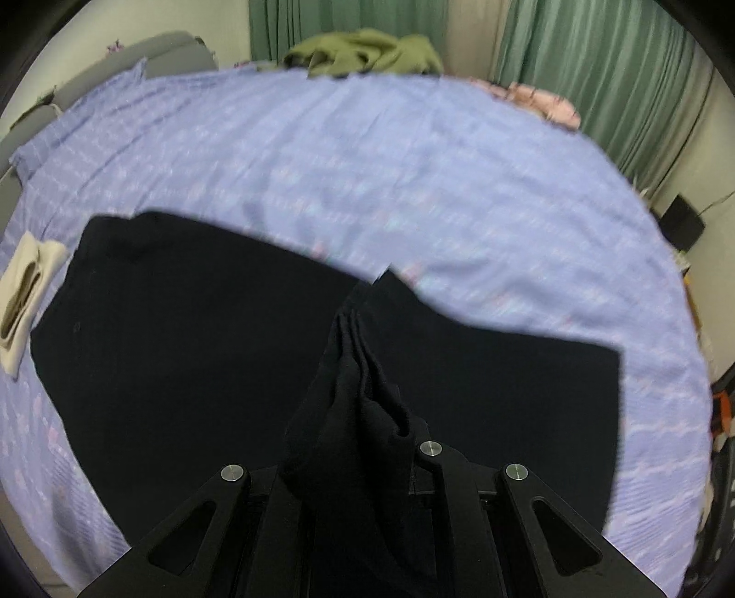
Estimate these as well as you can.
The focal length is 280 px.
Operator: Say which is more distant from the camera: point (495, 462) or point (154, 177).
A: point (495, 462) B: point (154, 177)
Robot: B
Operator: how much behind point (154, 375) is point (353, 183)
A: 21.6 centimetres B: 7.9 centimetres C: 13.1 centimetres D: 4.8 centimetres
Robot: C
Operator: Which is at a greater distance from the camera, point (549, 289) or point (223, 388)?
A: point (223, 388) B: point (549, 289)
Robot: B
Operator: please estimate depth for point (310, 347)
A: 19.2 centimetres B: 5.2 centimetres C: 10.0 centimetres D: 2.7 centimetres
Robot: A
